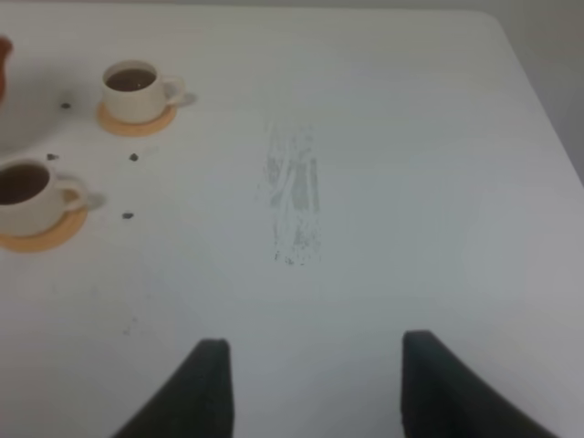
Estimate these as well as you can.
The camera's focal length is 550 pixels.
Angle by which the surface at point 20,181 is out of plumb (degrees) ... 53
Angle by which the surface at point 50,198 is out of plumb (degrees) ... 1
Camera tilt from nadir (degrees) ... 41
